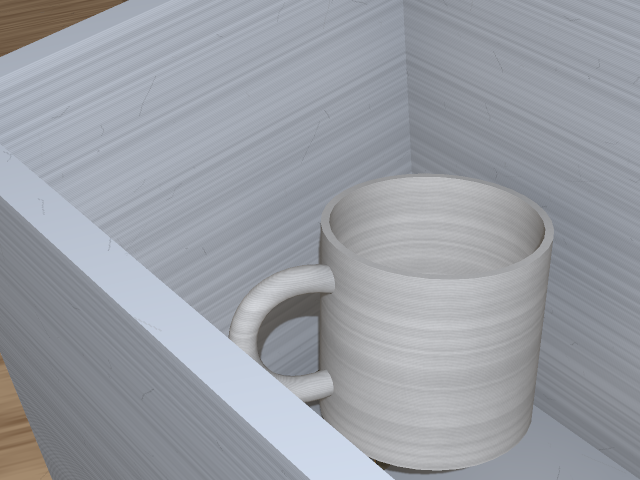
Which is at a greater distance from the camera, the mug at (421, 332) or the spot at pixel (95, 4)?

The spot at pixel (95, 4) is farther.

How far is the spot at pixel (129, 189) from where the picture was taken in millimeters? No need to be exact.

That's 373 mm.

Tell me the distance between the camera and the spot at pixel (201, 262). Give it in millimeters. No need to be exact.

The depth is 412 mm.

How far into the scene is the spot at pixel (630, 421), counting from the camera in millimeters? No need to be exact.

Roughly 436 mm from the viewpoint.

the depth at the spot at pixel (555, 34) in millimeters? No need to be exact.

About 364 mm from the camera.

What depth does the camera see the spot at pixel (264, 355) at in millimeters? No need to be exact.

About 463 mm.

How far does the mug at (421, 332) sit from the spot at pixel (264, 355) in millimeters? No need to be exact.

Somewhere around 123 mm.

